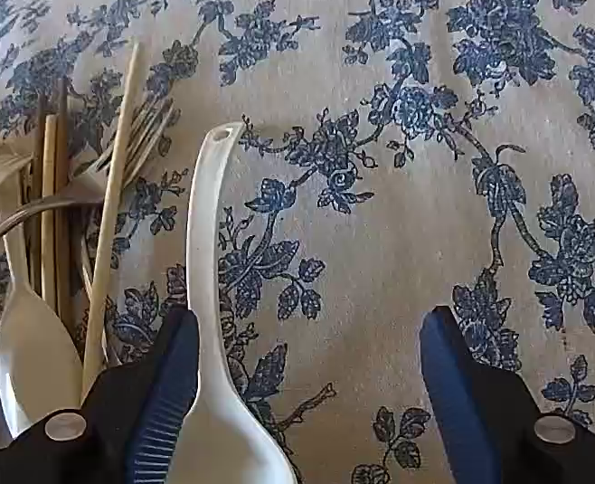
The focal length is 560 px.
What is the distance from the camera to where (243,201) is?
0.205 m

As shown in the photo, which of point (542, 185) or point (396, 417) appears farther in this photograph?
point (542, 185)

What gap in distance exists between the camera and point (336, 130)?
0.699ft

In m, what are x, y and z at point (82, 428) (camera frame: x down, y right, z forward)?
(0.030, -0.033, 0.079)

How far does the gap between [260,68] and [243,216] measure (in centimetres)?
7.5

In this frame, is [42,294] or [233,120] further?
[233,120]

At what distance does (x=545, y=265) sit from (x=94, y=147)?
0.620 feet

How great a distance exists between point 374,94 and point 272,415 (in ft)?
0.426

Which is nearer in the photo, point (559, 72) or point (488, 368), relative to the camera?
point (488, 368)

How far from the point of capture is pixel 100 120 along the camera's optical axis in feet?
0.783

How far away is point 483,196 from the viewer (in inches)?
7.41

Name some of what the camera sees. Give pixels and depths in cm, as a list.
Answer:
- white ladle spoon [223, 442]: 15.7 cm

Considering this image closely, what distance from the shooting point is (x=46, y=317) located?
0.182 metres

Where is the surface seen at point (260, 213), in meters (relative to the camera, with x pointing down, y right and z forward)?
(-0.010, -0.013, 0.202)

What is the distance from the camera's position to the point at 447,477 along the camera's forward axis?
0.490 feet

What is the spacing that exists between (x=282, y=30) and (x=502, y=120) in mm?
110

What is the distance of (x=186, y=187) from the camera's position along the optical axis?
8.39 inches

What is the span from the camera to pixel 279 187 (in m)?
0.205
